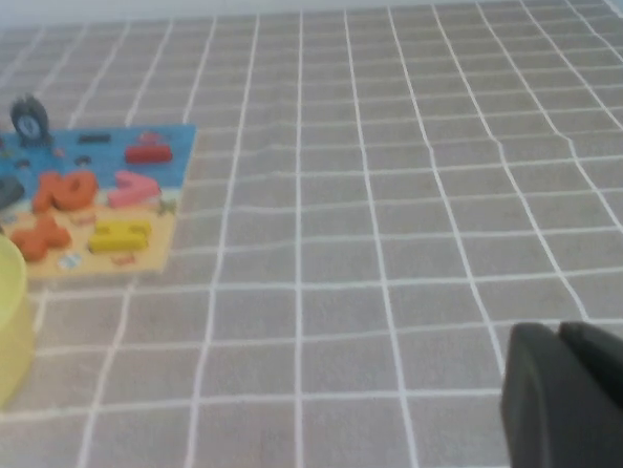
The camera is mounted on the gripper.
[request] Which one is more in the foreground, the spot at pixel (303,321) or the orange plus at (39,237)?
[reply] the spot at pixel (303,321)
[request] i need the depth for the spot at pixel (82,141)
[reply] roughly 49.9cm
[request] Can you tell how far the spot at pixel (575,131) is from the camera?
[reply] roughly 46.7cm
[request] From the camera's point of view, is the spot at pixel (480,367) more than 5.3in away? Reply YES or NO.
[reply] YES
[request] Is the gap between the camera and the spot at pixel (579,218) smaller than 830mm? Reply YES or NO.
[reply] YES
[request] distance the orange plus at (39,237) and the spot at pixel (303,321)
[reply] roughly 17.7cm
